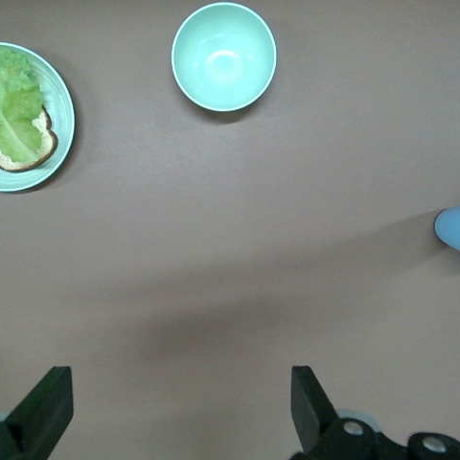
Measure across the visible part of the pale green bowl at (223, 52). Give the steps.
Real size ≈ 13.6 cm
Edge pixels: (172, 56), (276, 56)
Size in pixels = 276 - 172 = 104 px
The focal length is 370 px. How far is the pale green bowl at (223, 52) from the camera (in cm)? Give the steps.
Depth = focal length × real size / size in pixels = 370 × 13.6 / 104 = 48.4 cm
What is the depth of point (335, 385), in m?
0.585
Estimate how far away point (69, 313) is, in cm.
56.6
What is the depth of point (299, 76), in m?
0.527
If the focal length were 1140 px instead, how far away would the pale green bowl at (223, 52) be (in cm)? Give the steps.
Depth = focal length × real size / size in pixels = 1140 × 13.6 / 104 = 149.1 cm
